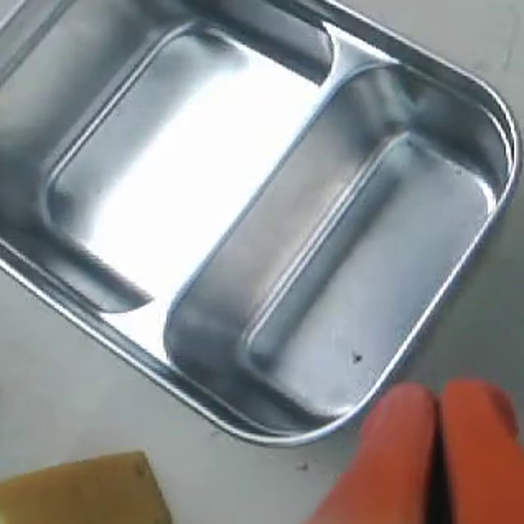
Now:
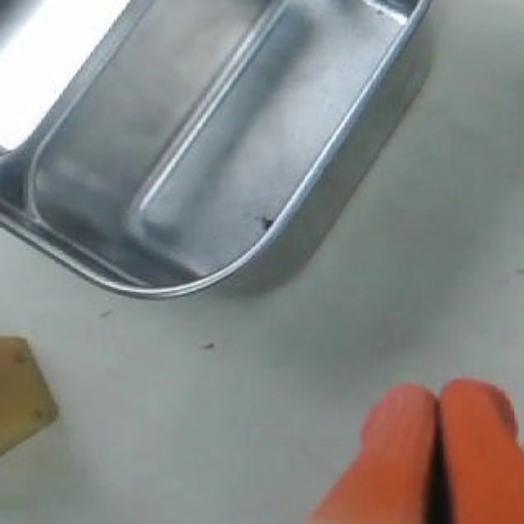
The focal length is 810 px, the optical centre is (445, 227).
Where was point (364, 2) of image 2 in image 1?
[445, 162]
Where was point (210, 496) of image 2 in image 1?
out of view
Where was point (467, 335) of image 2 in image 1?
out of view
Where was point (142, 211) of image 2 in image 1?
[249, 345]
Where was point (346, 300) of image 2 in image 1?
hidden
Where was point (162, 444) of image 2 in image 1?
out of view
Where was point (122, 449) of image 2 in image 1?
out of view
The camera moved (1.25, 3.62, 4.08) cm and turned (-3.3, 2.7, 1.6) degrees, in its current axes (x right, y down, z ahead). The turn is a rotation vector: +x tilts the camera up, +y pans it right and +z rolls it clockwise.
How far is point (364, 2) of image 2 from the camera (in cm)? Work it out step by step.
In image 1: (445, 162)
Lens distortion: small
Without the rotation = (445, 162) rotated by (3.3, -2.7, -1.6) degrees = (404, 115)
Shift in y = 115 - 2 = 113 px
Pixels from centre = 115 - 227 = -112 px
Depth = (focal length × move down - pixels from centre × move ahead) / shift = (810 × 3.62 - (-112) × 4.08) / 113 = (2932.2 - (-456.96)) / 113 = 3389.16 / 113 = 30.0 cm
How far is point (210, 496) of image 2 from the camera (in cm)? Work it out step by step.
In image 1: out of view, so can't triangulate
Depth ≈ 25.9 cm
